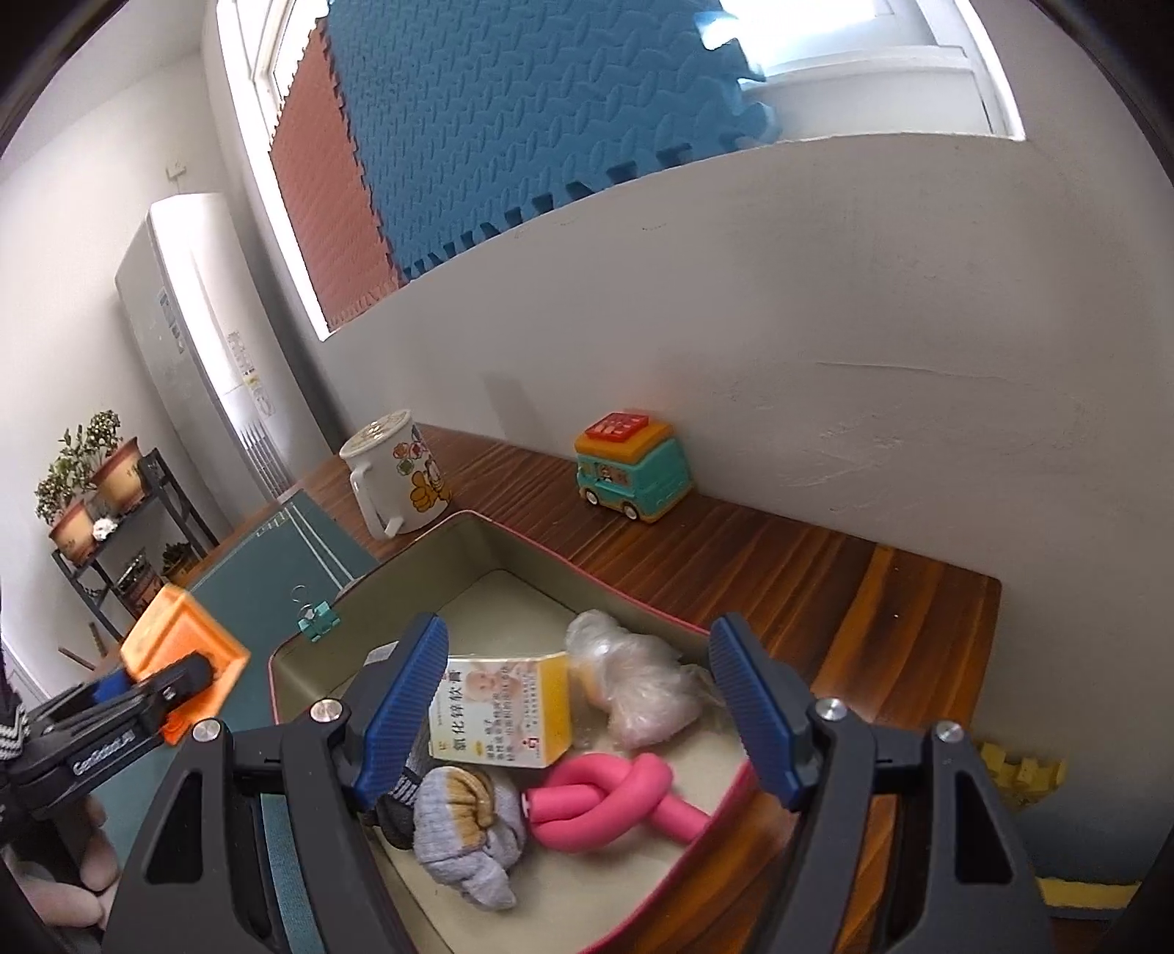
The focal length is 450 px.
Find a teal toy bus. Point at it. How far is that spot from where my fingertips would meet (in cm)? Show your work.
Where the fingertips would meet: pixel (581, 625), depth ≈ 12.9 cm
Teal toy bus: pixel (632, 478), depth ≈ 30.4 cm
Ahead = object depth - fingertip depth = 30.4 - 12.9 = 17.5 cm
Right of the fingertips ≈ 3.6 cm
Down from the fingertips ≈ -5.2 cm
Total distance = sqrt(ahead^2 + right^2 + down^2) = sqrt(17.5^2 + 3.6^2 + (-5.2)^2) = 18.6 cm
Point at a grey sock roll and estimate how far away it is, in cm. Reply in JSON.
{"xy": [463, 830], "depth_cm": 13.6}
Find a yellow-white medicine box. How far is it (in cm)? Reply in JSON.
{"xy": [507, 712], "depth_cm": 15.6}
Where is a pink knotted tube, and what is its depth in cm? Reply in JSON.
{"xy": [610, 800], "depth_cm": 13.6}
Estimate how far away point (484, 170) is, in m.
0.33
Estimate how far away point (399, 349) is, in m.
0.63
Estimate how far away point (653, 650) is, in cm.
18.6
